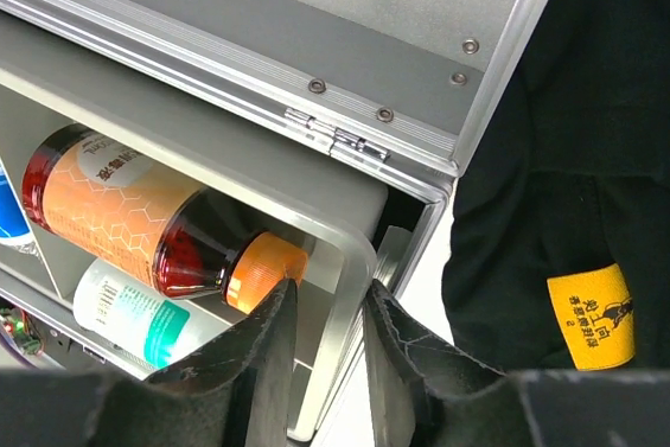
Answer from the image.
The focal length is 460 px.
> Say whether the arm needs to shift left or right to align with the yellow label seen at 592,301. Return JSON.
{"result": "right"}
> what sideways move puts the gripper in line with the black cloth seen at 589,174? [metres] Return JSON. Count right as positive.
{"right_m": 0.104}
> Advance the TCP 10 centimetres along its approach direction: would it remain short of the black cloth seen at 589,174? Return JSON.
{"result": false}
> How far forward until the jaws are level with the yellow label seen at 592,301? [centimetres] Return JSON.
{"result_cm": 2.2}
